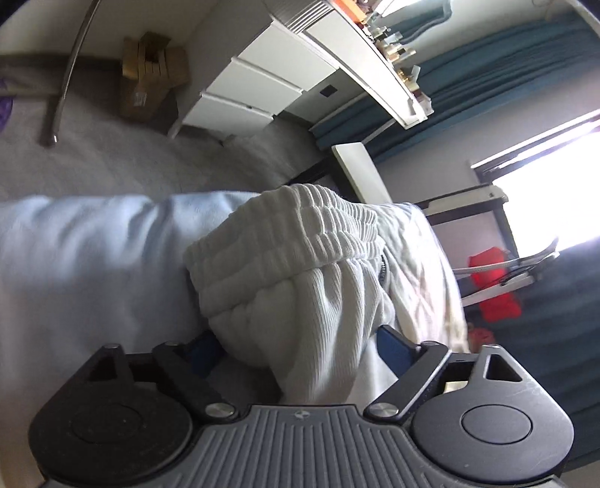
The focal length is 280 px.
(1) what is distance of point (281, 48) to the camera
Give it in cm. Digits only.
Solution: 71.3
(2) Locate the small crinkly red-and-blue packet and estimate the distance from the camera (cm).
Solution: No small crinkly red-and-blue packet visible.
